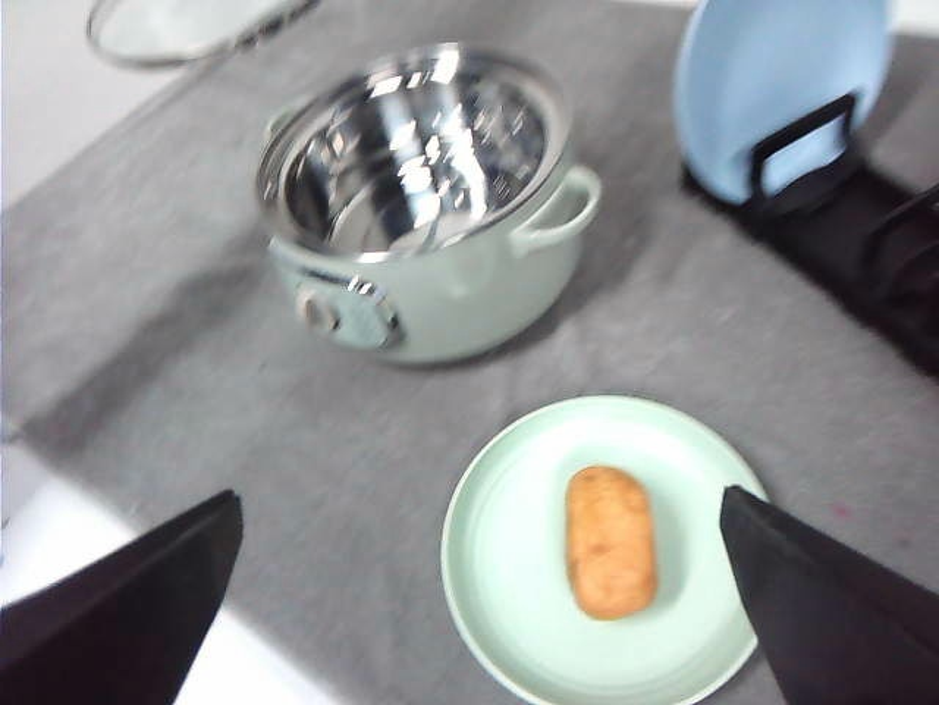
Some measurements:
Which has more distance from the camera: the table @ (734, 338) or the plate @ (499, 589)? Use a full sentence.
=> Of the plate @ (499, 589) and the table @ (734, 338), the one farther from the camera is the table.
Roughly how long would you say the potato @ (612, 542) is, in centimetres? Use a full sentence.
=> The true length of the potato @ (612, 542), not its pixel size, is 8.7 centimetres.
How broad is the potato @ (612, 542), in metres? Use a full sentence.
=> The breadth of the potato @ (612, 542) is about 0.051 metres.
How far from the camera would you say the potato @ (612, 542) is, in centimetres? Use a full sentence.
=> In this image, the depth of the potato @ (612, 542) is roughly 38.3 centimetres.
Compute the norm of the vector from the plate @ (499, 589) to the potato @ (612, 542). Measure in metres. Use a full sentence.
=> distance from the plate @ (499, 589) to the potato @ (612, 542) is roughly 0.084 metres
